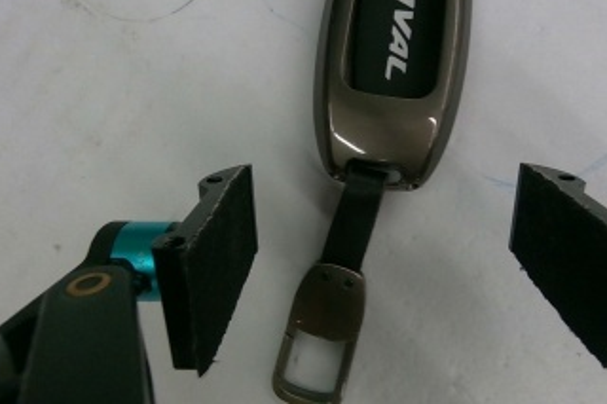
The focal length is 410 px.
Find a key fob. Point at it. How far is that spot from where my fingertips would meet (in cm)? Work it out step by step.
Where the fingertips would meet: at (373, 199), depth ≈ 11.2 cm
Key fob: at (395, 25), depth ≈ 11.0 cm
Ahead = object depth - fingertip depth = 11.0 - 11.2 = -0.2 cm
Right of the fingertips ≈ 0.6 cm
Down from the fingertips ≈ -4.7 cm
Straight-line distance = √(ahead² + right² + down²) = √((-0.2)² + 0.6² + (-4.7)²) = 4.7 cm
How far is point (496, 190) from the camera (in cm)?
12.2
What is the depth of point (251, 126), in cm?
12.7
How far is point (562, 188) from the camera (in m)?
0.079
